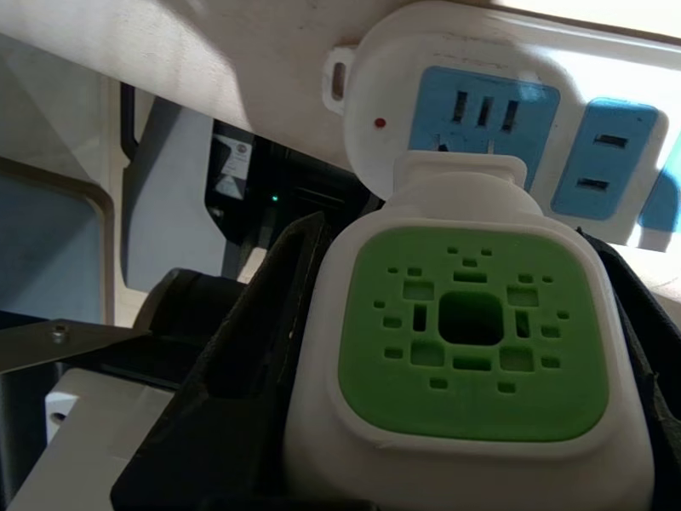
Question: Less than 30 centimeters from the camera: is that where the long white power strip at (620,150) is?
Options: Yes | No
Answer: Yes

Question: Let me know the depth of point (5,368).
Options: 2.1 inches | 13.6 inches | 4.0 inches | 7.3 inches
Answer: 13.6 inches

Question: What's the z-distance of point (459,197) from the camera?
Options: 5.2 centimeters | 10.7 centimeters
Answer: 10.7 centimeters

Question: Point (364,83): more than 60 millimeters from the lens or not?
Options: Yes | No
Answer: Yes

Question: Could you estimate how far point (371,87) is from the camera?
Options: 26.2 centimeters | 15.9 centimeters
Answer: 15.9 centimeters

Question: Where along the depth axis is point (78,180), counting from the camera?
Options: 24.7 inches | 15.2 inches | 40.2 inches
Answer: 40.2 inches

